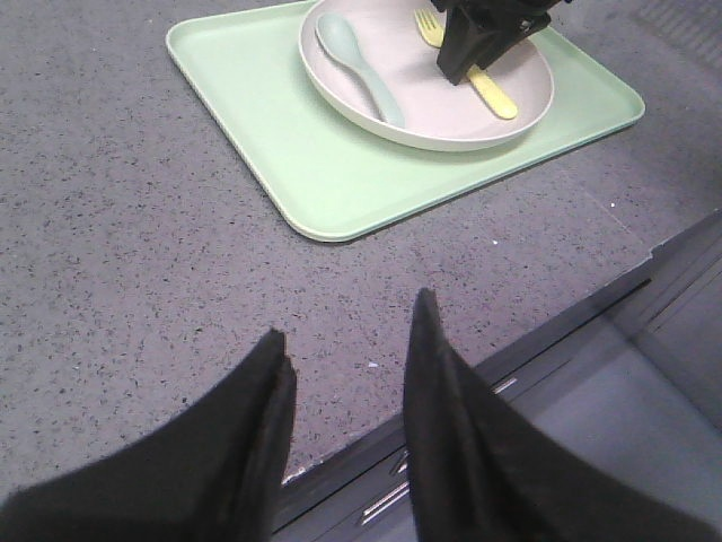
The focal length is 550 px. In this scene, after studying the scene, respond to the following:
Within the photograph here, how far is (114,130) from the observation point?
403mm

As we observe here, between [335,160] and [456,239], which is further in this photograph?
[335,160]

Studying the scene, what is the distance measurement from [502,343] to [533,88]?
0.26m

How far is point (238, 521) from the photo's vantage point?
7.8 cm

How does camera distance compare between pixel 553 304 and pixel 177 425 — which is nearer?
pixel 177 425

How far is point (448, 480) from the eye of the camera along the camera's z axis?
0.09 metres

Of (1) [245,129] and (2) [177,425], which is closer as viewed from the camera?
(2) [177,425]

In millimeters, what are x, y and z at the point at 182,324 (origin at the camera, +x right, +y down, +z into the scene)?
(-103, 45, 317)

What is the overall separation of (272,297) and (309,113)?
0.18 meters

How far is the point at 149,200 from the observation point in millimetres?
368

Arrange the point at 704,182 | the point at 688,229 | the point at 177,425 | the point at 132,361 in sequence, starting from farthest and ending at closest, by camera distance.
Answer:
the point at 704,182 > the point at 688,229 > the point at 132,361 > the point at 177,425

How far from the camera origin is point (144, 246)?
1.133ft

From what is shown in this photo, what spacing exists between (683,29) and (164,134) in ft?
1.96

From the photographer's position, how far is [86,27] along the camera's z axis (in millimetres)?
473

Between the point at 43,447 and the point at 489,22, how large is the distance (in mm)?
420

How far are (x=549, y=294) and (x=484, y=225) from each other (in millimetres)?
67

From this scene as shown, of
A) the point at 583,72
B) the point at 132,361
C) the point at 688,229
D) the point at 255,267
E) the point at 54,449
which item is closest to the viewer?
the point at 54,449

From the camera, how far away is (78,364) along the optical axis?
29.4 centimetres

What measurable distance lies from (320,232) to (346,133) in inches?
4.33

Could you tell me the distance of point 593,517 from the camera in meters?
0.06

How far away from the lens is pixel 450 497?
0.09 metres

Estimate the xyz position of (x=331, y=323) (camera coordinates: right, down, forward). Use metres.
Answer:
(-0.019, 0.047, 0.333)

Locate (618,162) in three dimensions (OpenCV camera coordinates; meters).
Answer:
(0.220, -0.072, 0.477)
